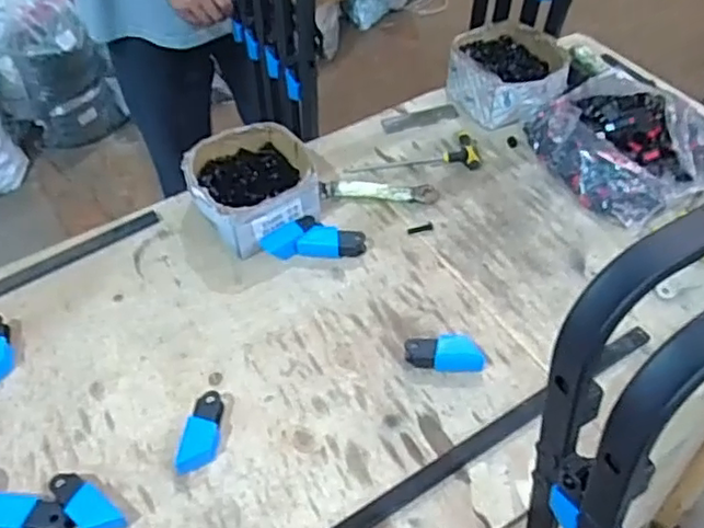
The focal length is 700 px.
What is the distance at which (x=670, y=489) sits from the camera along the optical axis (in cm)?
124.4

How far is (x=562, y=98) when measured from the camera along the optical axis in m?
1.15

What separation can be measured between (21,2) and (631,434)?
2.49 meters

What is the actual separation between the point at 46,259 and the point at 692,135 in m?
0.96

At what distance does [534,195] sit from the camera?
1038 mm

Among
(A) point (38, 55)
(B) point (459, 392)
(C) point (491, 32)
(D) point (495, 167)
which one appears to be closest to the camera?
(B) point (459, 392)

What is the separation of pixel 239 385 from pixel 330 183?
35.5cm

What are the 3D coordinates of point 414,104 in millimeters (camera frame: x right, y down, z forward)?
(107, -272, 1186)

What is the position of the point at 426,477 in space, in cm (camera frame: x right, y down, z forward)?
(7.7, 21.9, 71.6)

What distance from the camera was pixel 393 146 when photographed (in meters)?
1.12

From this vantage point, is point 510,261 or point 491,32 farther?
point 491,32

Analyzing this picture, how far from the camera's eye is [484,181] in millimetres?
1033

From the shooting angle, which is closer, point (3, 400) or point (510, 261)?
point (3, 400)

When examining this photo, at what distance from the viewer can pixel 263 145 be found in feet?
3.37

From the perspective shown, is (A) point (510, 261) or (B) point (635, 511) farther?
(B) point (635, 511)

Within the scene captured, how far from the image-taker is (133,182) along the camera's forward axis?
246.8 centimetres

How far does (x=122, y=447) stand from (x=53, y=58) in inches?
77.46

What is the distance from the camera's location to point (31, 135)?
263.0 cm

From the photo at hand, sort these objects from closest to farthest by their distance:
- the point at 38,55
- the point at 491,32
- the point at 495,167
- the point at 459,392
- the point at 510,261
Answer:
the point at 459,392
the point at 510,261
the point at 495,167
the point at 491,32
the point at 38,55

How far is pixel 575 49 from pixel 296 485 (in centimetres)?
97.7

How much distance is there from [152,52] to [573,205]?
3.033 ft

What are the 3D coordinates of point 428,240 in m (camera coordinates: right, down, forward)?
(0.106, -0.033, 0.961)

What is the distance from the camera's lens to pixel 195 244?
0.96m
